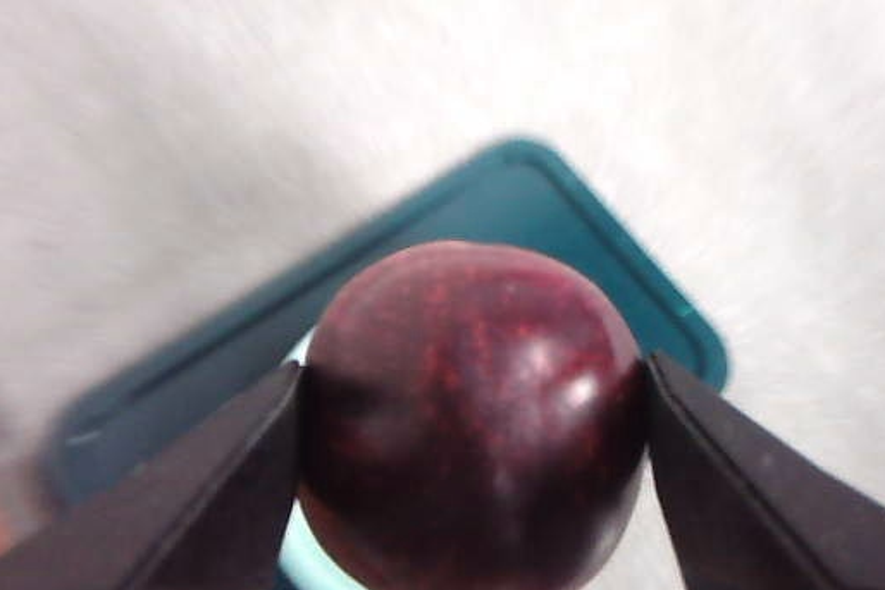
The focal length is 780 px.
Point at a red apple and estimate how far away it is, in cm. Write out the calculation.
Position in the image: (474, 418)
Endpoints: (302, 423), (643, 423)
Apparent span = 643 - 302 = 341 px
Real span ~ 4.9 cm
Depth = focal length * real span / apparent span = 780 * 4.9 / 341 = 11.2 cm
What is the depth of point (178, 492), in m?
0.084
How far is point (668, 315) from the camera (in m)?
0.374
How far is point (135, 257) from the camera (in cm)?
35.6
